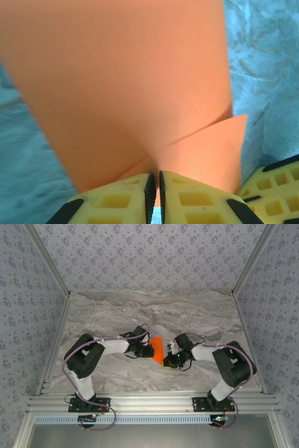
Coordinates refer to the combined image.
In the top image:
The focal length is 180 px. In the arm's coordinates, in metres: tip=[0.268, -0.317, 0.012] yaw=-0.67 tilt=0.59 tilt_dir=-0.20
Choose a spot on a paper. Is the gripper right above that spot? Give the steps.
Paper: at (121, 84)
Spot straight below the gripper: (154, 181)
Error right in the picture: about -0.016 m
Error up in the picture: about 0.050 m
Picture right, in the arm's axes = (cos(yaw), sin(yaw)) = (cos(-0.67), sin(-0.67)) = (0.784, -0.621)
Picture up, in the arm's axes = (-sin(yaw), cos(yaw)) = (0.621, 0.784)
Move = error right * picture right + error up * picture up = -0.016 * (0.784, -0.621) + 0.050 * (0.621, 0.784) = (0.019, 0.049) m
New position = tip + move = (0.268, -0.317) + (0.019, 0.049) = (0.287, -0.268) m
Length of the move = sqrt(0.019^2 + 0.049^2) = 0.053 m
Lined up (within 0.02 m)? 0.053 >= 0.02, so no
